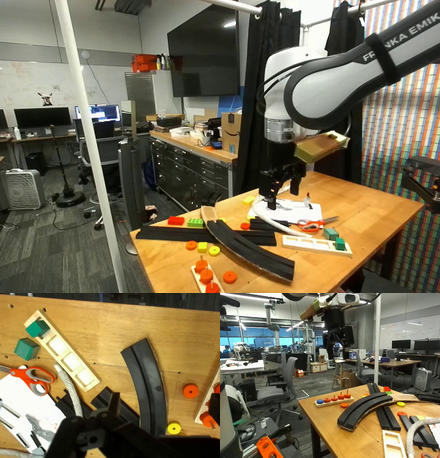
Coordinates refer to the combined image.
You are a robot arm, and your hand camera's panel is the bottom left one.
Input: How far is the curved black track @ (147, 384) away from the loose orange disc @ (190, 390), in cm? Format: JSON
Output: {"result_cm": 11.7}
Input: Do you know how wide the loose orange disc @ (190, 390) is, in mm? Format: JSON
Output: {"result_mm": 38}
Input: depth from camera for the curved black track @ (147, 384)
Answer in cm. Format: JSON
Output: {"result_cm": 39.3}
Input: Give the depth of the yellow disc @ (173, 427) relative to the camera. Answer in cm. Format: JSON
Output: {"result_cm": 46.0}
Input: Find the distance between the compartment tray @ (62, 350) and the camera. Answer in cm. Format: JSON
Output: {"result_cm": 42.1}
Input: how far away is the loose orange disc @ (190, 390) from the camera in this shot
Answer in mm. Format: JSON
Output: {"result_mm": 423}
